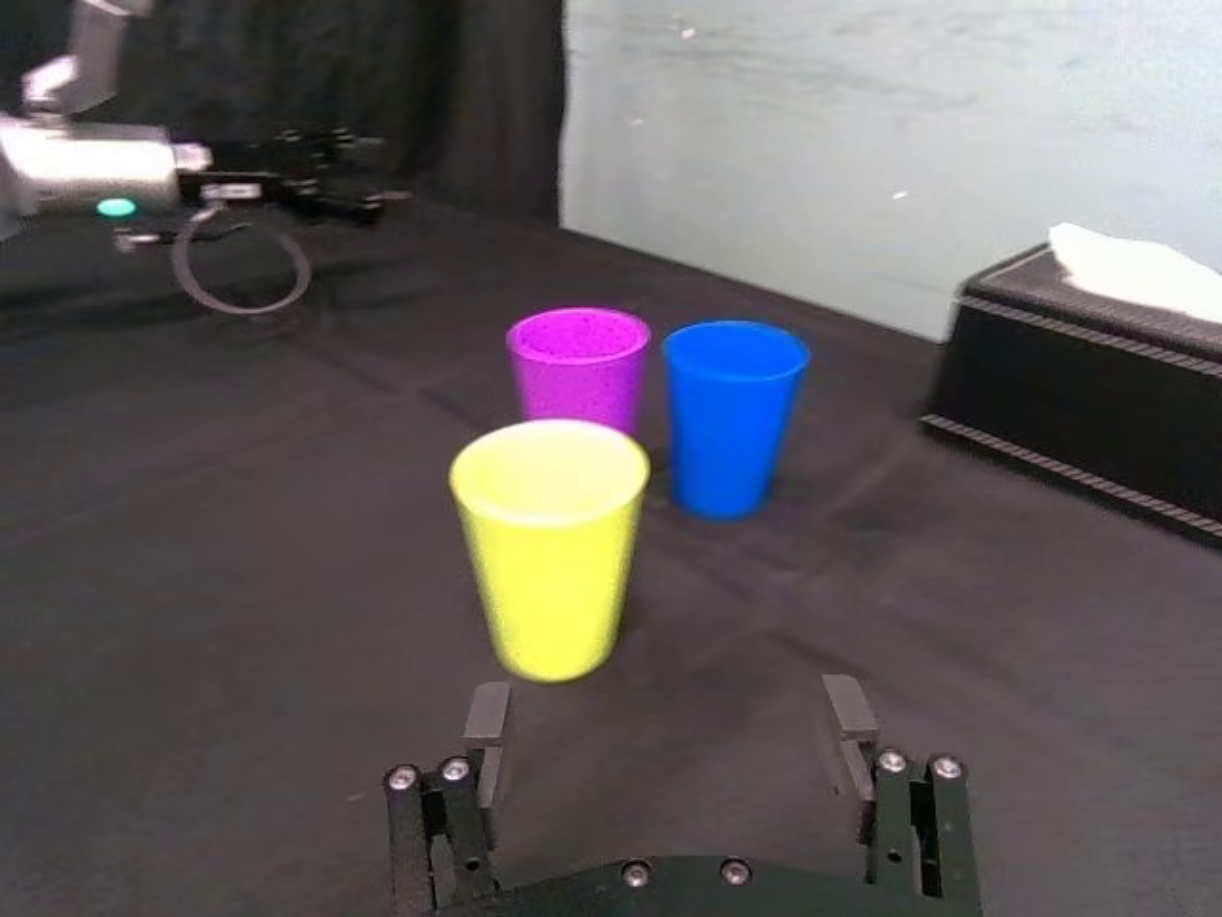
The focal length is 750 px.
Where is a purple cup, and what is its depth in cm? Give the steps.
Position in the image: (577, 369)
Opposite edges: (509, 356), (642, 374)
Apparent span = √((642 - 509)² + (374 - 356)²) = 134 px
Physical span ≈ 6.2 cm
Depth = focal length · physical span / apparent span = 750 · 6.2 / 134 = 34.7 cm
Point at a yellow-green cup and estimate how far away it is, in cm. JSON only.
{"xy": [550, 547], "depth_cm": 23.6}
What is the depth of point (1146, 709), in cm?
27.9
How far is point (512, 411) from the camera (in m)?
0.461
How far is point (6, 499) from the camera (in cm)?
36.9
